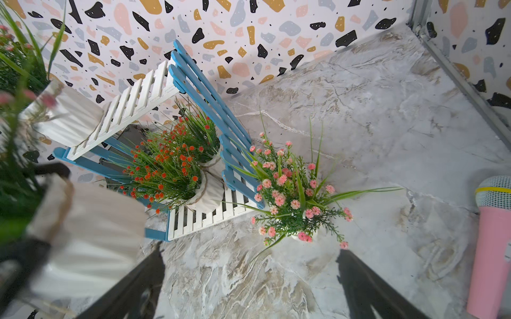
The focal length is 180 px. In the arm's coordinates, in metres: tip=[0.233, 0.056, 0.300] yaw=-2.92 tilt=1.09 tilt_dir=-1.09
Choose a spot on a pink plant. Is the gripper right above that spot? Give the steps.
Pink plant: pixel (295, 204)
Spot straight below the gripper: (326, 275)
Gap right in the image ≈ 0.000 m
Gap up in the image ≈ 0.065 m
Image right, in the arm's axes = (cos(yaw), sin(yaw)) = (cos(-2.92), sin(-2.92)) = (-0.976, -0.220)
Image up, in the arm's axes = (-sin(yaw), cos(yaw)) = (0.220, -0.976)
Move = gap right × image right + gap up × image up = 0.000 × (-0.976, -0.220) + 0.065 × (0.220, -0.976) = (0.014, -0.063) m
New position = tip + move = (0.233, 0.056) + (0.014, -0.063) = (0.247, -0.007) m
Length of the move = √(0.014² + (-0.063)²) = 0.065 m
Lined up (within 0.02 m)? 0.065 ≥ 0.02, so no
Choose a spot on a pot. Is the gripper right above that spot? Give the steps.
Pot: pixel (77, 114)
Spot straight below the gripper: (326, 275)
Gap right in the image ≈ -0.333 m
Gap up in the image ≈ 0.221 m
Image right, in the arm's axes = (cos(yaw), sin(yaw)) = (cos(-2.92), sin(-2.92)) = (-0.976, -0.220)
Image up, in the arm's axes = (-sin(yaw), cos(yaw)) = (0.220, -0.976)
Move = gap right × image right + gap up × image up = -0.333 × (-0.976, -0.220) + 0.221 × (0.220, -0.976) = (0.374, -0.142) m
New position = tip + move = (0.233, 0.056) + (0.374, -0.142) = (0.607, -0.086) m
Length of the move = √(0.374² + (-0.142)²) = 0.400 m
Lined up (within 0.02 m)? 0.400 ≥ 0.02, so no
